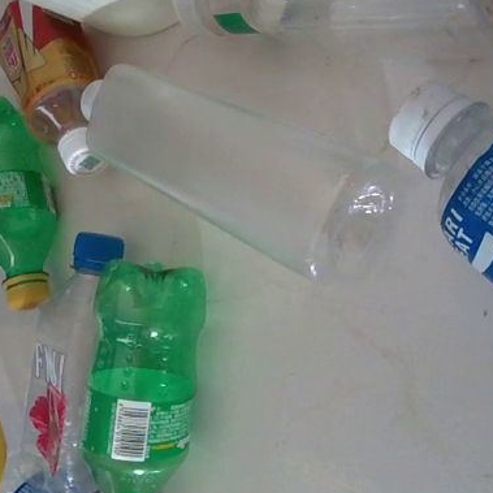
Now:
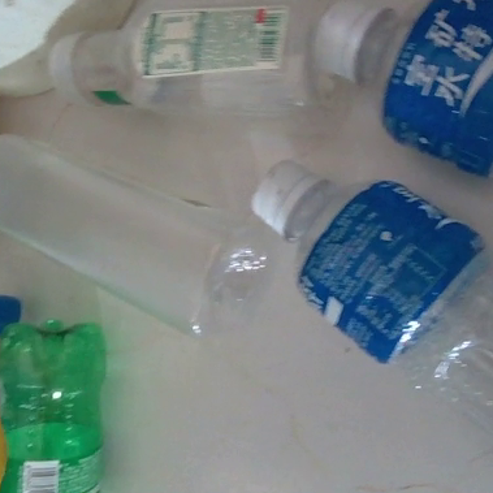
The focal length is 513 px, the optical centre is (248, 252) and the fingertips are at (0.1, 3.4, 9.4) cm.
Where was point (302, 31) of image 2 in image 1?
out of view
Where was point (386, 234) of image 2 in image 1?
out of view
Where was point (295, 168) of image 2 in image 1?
[445, 88]
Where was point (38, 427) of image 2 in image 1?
[132, 366]
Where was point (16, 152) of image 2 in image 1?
[131, 82]
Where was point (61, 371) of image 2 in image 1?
[160, 312]
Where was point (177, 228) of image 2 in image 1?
[299, 157]
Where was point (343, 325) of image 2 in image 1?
out of view
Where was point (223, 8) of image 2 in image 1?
out of view
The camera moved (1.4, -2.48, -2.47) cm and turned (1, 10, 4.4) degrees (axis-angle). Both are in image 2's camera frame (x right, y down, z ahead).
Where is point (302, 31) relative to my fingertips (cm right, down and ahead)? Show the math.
Same point in image 1: out of view, so can't triangulate
Estimated depth: about 20.8 cm
Right of the camera = (x - centre x) * depth / focal length = (302 - 248) * 20.8 / 513 = 2.2 cm
Down from the camera = (y - centre y) * depth / focal length = (31 - 252) * 20.8 / 513 = -9.0 cm
Offset = (right, down, depth) - fingertips = (2.2, -9.0, 20.8) - (0.1, 3.4, 9.4) = (2.1, -12.4, 11.4) cm
Would closing now pinch that exact spot? no
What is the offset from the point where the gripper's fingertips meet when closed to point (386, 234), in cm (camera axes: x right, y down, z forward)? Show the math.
Same point in image 1: out of view, so can't triangulate
Estimated depth: about 18.4 cm
Right of the camera = (x - centre x) * depth / focal length = (386 - 248) * 18.4 / 513 = 4.9 cm
Down from the camera = (y - centre y) * depth / focal length = (234 - 252) * 18.4 / 513 = -0.6 cm
Offset = (right, down, depth) - fingertips = (4.9, -0.6, 18.4) - (0.1, 3.4, 9.4) = (4.8, -4.0, 9.0) cm
Would closing now pinch that exact spot? no
